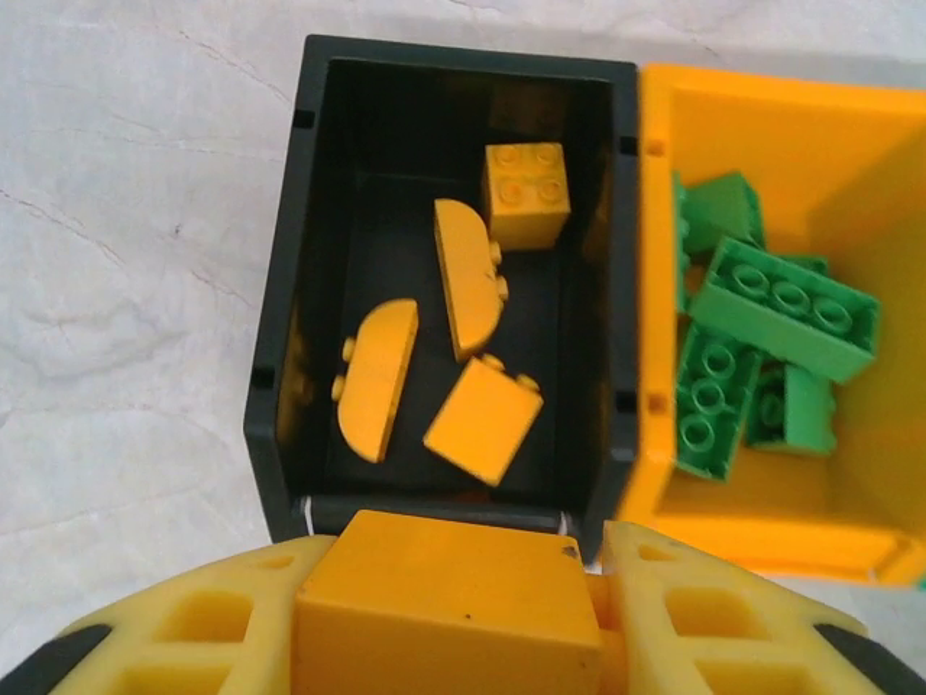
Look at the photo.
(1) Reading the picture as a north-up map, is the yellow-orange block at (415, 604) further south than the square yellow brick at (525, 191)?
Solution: yes
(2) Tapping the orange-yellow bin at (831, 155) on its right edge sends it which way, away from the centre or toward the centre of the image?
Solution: toward the centre
